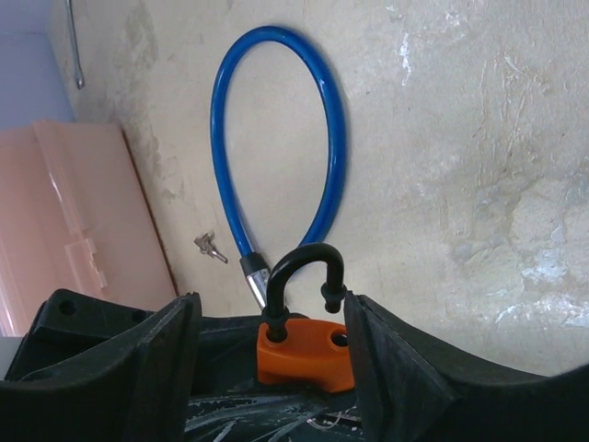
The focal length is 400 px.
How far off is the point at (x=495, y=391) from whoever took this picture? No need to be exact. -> 5 centimetres
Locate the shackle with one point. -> (x=303, y=259)
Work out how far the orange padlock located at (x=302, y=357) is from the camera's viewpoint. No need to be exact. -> 16 centimetres
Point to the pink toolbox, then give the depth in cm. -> (x=56, y=221), 50 centimetres
